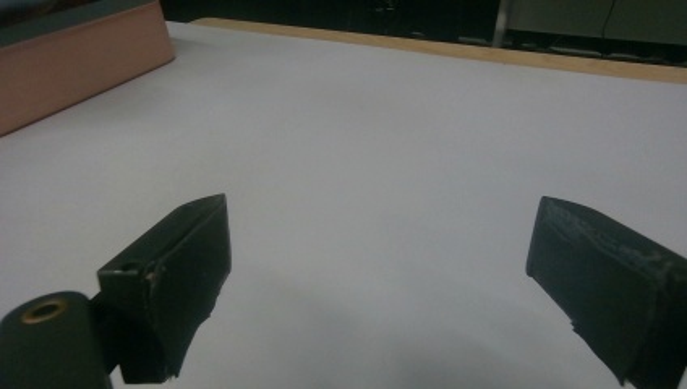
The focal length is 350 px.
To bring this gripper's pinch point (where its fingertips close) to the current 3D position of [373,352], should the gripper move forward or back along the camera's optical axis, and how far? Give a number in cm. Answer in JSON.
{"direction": "forward", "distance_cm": 5.0}

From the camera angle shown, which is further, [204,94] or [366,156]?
[204,94]

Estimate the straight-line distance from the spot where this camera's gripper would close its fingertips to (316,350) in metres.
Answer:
0.089

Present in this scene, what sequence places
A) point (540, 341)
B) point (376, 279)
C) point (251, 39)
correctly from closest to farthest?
point (540, 341) < point (376, 279) < point (251, 39)

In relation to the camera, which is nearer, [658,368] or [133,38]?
[658,368]

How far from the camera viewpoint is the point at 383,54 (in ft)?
1.424

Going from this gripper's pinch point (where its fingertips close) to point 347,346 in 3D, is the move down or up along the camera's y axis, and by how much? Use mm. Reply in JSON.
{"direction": "down", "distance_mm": 65}

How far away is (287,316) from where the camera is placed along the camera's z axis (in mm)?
180

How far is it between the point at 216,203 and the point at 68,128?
370mm

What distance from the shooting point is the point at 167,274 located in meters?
0.064

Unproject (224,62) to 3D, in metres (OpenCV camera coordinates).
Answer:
(-0.155, -0.171, 0.457)

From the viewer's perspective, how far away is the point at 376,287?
0.616 ft

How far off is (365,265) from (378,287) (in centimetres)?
1.7

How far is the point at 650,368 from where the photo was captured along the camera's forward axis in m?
0.060

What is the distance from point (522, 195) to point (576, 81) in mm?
193

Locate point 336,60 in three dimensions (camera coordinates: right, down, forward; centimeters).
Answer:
(-0.9, -16.3, 43.0)

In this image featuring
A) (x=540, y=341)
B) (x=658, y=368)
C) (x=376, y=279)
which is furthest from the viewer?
(x=376, y=279)

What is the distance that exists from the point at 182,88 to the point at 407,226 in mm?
326

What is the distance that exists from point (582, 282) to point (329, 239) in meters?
0.155

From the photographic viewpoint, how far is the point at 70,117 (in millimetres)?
371

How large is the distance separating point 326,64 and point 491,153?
24.1 cm

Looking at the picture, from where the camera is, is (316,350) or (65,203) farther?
(65,203)

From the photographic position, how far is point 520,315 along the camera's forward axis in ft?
0.555

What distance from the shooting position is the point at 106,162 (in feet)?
0.987

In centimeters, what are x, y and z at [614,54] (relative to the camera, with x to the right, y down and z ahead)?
(130.8, -67.2, 168.3)

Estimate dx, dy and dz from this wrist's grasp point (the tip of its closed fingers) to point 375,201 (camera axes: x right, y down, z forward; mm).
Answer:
(13, -1, 125)

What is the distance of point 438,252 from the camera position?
202mm
